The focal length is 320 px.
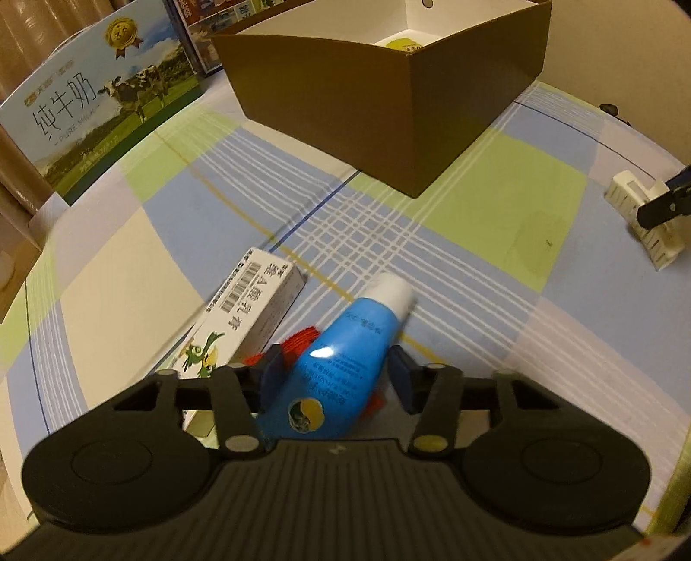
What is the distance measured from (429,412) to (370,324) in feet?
0.29

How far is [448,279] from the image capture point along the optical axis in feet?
0.66

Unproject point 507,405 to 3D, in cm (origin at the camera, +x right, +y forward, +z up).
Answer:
(4.4, 7.1, -3.4)

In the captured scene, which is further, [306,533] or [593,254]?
[593,254]

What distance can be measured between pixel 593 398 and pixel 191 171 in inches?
15.79

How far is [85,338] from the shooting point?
0.23m

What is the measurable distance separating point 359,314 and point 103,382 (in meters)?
0.22

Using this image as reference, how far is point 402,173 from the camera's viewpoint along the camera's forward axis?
0.23 metres

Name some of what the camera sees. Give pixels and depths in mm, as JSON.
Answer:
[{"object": "white cap", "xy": [390, 291], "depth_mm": 175}, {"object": "milk carton box", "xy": [94, 113], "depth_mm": 303}, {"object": "open brown box", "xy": [388, 103], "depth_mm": 179}, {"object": "white medicine carton", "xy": [251, 310], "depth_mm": 187}, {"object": "red cloth", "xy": [298, 341], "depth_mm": 177}]

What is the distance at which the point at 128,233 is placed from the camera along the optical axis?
0.28 meters

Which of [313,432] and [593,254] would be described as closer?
[313,432]

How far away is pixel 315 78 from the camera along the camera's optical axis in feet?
0.68

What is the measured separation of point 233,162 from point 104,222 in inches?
6.92

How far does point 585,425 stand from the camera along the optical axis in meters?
0.05

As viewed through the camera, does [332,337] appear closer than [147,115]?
Yes

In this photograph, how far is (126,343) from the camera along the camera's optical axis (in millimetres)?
218

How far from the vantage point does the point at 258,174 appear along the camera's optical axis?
285 mm

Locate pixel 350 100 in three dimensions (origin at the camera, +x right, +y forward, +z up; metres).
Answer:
(0.008, 0.202, 0.121)
